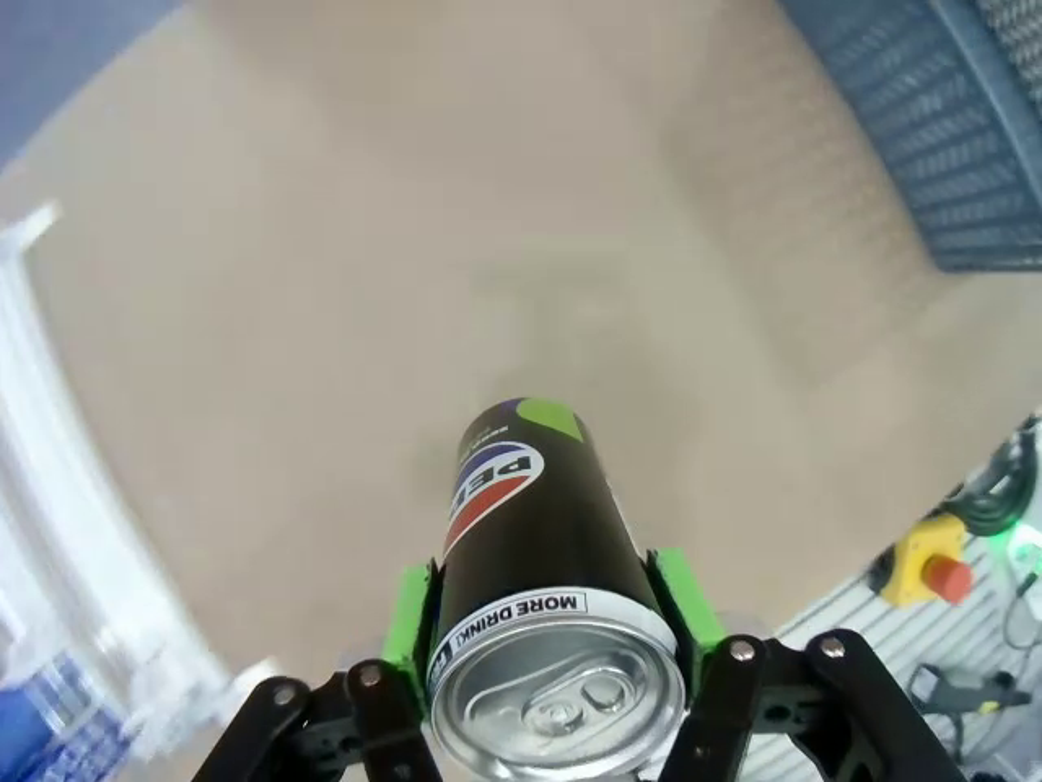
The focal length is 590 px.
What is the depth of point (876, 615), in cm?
51.0
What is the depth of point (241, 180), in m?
0.313
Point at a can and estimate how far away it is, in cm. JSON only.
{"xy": [556, 683], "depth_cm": 10.9}
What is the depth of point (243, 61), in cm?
30.4
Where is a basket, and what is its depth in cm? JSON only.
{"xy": [932, 85], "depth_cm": 23.7}
